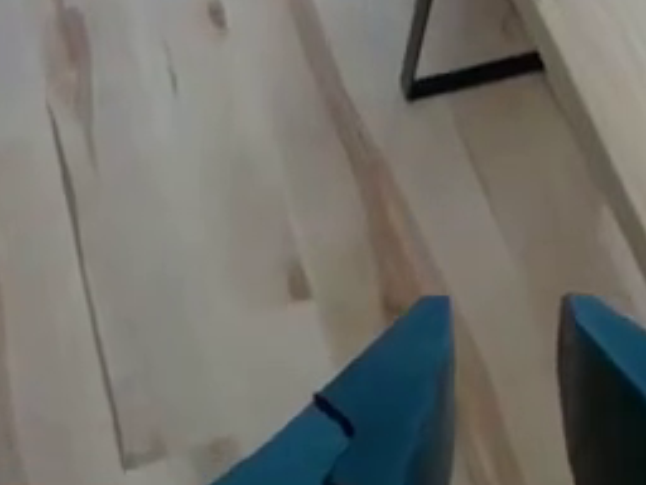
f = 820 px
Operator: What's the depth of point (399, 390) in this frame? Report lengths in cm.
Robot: 7.8 cm
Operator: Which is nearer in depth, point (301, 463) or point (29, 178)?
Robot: point (301, 463)
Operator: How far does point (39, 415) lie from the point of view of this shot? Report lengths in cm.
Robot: 33.6 cm
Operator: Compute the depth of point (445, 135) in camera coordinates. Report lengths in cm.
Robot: 38.3 cm
